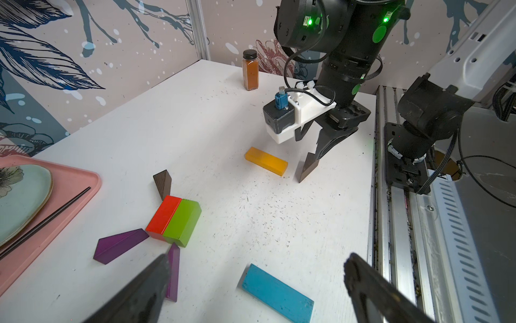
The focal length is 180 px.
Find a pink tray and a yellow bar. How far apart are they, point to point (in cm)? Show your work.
Pink tray: at (72, 179), depth: about 36.6 cm
Yellow bar: at (264, 159), depth: about 38.4 cm
Offset in the image plane: about 39.0 cm
Depth offset = 38.4 - 36.6 = 1.8 cm
Distance = sqrt(offset in the image plane^2 + depth offset^2) = sqrt(39.0^2 + 1.8^2) = 39.0 cm
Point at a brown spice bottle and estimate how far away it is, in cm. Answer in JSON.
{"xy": [250, 62], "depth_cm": 55.0}
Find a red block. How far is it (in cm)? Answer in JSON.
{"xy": [156, 227], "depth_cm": 27.5}
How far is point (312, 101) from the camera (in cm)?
22.9
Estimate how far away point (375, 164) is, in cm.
39.6
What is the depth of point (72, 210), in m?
0.321
